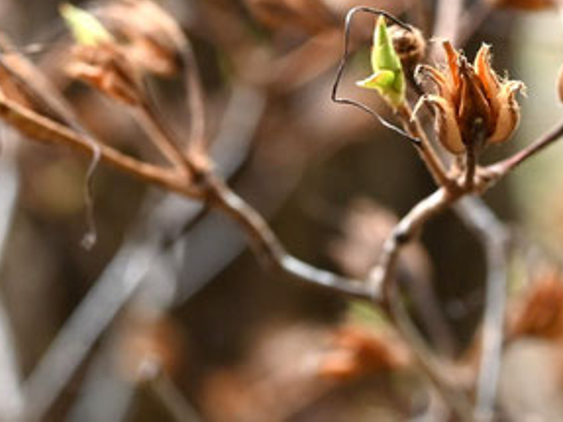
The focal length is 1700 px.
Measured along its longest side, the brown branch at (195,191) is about 1.6 inches.
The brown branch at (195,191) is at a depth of 6.7 inches.
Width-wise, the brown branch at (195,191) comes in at 0.1 inches.
